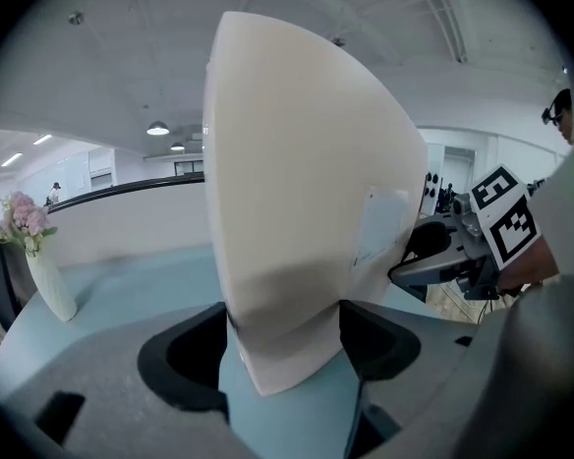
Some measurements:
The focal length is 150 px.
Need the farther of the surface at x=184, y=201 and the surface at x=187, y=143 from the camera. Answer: surface at x=187, y=143
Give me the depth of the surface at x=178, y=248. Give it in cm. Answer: 50.2
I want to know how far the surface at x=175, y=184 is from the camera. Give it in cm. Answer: 43.7
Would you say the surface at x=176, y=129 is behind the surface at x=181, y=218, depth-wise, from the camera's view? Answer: yep
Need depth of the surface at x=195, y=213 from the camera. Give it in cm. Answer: 50.2
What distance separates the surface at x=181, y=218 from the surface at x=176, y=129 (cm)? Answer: 650.0
